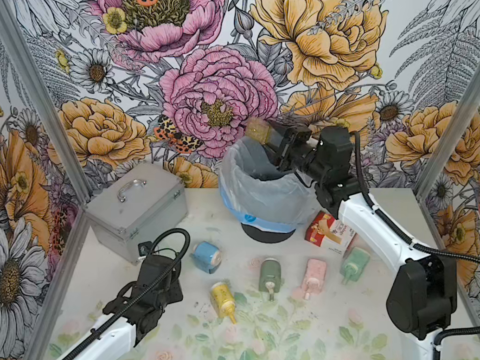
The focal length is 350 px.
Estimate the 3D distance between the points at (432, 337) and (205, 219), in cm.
75.8
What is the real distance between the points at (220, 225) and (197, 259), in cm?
18.2
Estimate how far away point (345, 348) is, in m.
0.894
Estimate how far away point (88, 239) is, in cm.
110.8
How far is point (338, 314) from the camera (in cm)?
95.4
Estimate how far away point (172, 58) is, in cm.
92.1
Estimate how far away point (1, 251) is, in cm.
83.8
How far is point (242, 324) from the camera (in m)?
0.928
